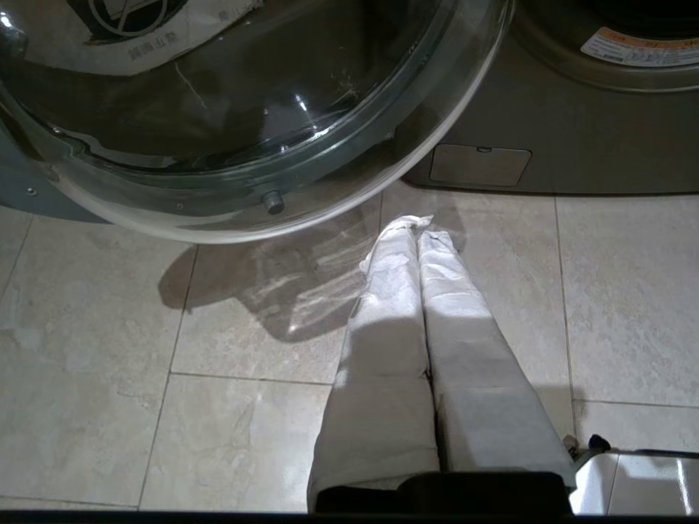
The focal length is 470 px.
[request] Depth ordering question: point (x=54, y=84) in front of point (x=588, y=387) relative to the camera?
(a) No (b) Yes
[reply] b
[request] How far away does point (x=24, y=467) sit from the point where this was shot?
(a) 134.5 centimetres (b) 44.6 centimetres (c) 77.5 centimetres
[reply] c
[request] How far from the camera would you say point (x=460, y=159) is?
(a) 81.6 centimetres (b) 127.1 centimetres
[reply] a
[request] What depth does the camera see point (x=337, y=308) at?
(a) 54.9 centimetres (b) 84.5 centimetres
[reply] b
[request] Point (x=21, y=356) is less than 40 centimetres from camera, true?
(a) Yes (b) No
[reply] b
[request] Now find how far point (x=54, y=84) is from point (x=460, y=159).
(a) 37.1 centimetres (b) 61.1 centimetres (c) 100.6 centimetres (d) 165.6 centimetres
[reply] b
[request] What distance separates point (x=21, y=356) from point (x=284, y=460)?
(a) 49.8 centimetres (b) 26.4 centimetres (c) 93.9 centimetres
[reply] a
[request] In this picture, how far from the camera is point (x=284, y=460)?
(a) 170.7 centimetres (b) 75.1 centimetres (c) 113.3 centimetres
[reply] b
